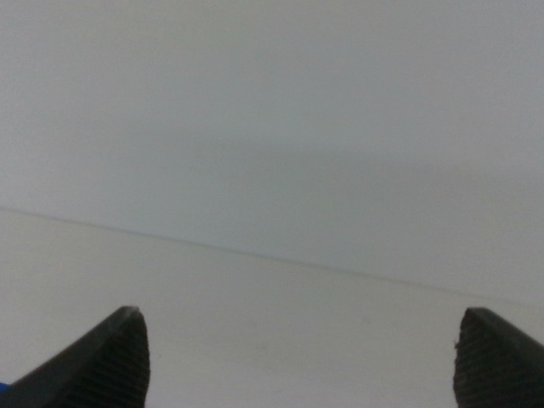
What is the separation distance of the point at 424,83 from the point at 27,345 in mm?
492

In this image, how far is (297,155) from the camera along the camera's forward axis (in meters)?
0.624

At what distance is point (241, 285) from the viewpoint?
0.631 meters

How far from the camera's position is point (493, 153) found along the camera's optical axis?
57.1 centimetres

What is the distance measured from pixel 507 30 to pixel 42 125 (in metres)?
0.574

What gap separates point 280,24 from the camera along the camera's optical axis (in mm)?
568

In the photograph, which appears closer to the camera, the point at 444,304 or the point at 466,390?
the point at 466,390

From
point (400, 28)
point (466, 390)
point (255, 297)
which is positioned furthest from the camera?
point (255, 297)

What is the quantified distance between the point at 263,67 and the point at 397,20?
0.504 ft

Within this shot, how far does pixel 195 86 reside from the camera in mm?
618

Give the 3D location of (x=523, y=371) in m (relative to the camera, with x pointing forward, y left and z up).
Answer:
(0.092, -0.045, -0.030)

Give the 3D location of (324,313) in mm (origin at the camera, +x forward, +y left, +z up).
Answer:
(593, -61, -127)

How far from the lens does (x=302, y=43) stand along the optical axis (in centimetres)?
57.0

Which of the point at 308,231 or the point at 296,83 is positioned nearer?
the point at 296,83

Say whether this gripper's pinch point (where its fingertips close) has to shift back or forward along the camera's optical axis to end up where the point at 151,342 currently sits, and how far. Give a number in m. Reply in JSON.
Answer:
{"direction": "forward", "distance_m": 0.408}

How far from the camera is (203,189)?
0.673 meters

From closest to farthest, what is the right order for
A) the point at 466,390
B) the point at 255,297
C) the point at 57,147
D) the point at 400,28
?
1. the point at 466,390
2. the point at 400,28
3. the point at 255,297
4. the point at 57,147

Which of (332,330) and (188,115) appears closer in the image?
(332,330)

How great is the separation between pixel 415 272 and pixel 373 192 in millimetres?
120

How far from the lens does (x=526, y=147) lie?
1.839 feet

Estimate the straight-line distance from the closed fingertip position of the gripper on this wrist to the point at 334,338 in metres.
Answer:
0.455

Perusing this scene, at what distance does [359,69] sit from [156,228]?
34.8 centimetres

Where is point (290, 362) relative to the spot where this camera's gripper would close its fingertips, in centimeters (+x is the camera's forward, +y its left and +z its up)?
(40.0, -1.2, -12.7)

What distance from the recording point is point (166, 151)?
662mm

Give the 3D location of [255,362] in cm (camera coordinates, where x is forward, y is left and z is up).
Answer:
(51.5, 1.7, -15.9)

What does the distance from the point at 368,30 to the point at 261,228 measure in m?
0.278

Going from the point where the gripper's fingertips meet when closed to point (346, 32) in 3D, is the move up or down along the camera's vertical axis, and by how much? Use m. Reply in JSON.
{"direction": "up", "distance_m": 0.218}
